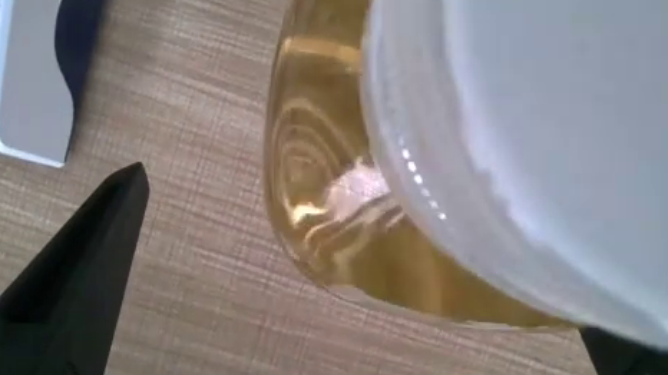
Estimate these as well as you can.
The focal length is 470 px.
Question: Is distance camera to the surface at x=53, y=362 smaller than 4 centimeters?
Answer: no

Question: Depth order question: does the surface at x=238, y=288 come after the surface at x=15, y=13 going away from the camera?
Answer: yes

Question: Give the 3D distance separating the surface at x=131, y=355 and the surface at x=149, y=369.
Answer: about 1.0 centimeters

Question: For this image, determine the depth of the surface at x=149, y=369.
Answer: about 19.6 centimeters

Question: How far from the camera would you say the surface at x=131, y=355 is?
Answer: about 19.5 centimeters

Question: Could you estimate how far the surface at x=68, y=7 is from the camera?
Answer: about 16.0 centimeters

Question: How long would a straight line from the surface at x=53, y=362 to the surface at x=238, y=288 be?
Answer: about 13.2 centimeters

